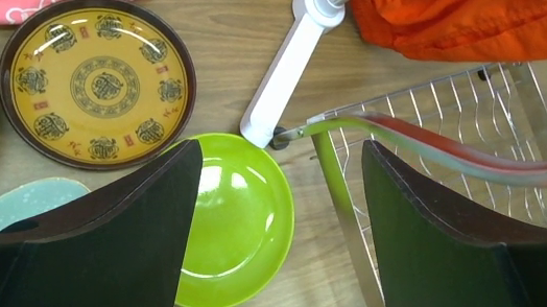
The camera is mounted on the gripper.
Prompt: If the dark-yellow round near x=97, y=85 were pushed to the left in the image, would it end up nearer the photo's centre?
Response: No.

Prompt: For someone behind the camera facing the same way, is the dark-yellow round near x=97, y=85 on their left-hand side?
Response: Yes.

